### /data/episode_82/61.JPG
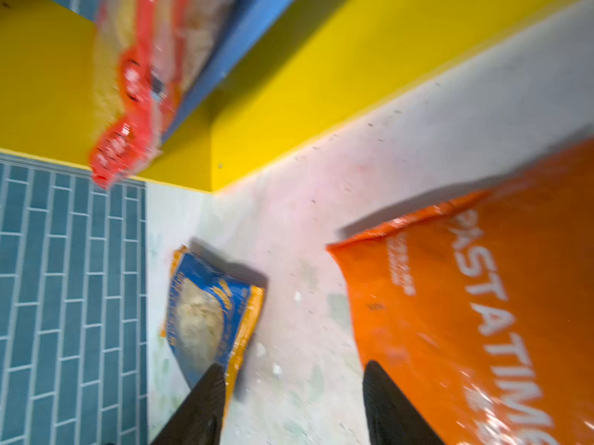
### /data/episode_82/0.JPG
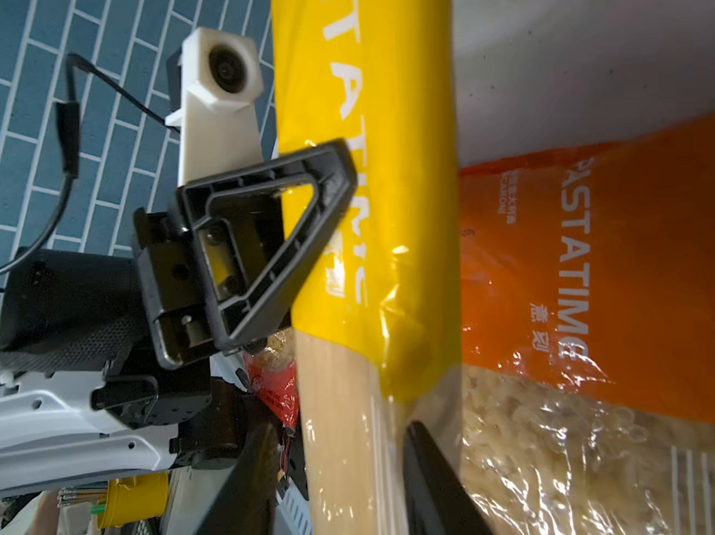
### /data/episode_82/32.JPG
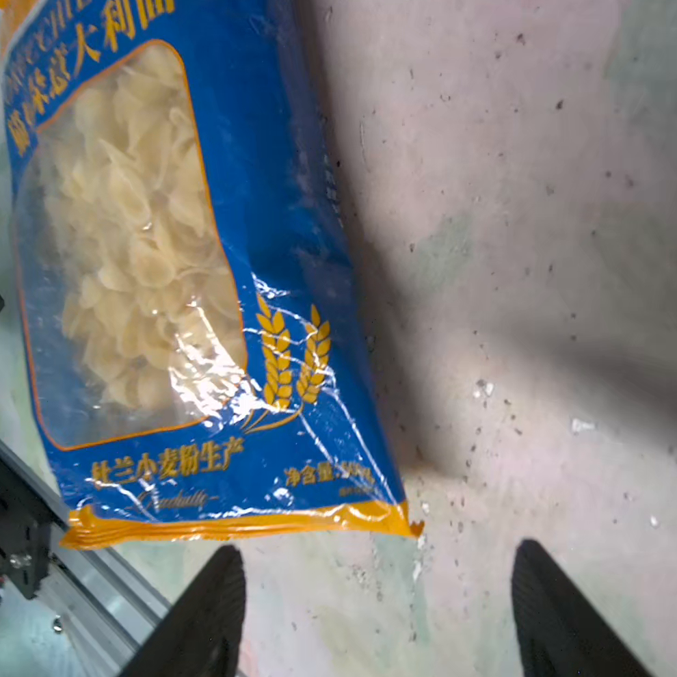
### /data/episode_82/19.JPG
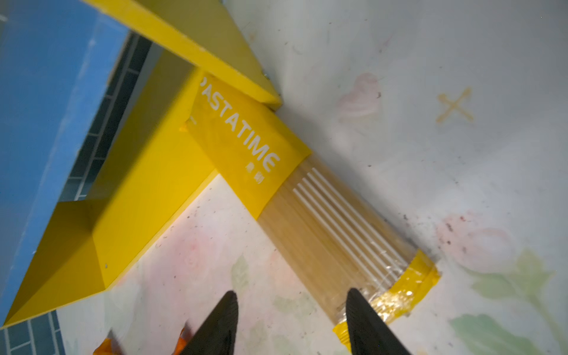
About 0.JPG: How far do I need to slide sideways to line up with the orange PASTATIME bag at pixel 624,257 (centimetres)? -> 16 cm to the right
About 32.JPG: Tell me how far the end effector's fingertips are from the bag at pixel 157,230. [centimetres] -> about 13 cm
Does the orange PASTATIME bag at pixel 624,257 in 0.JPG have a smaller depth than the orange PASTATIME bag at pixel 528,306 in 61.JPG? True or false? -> false
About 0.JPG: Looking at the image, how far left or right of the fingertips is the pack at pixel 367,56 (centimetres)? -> 1 cm to the right
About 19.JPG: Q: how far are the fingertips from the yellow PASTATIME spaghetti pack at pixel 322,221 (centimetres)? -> about 7 cm
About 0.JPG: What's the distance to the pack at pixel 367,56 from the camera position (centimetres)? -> about 9 cm
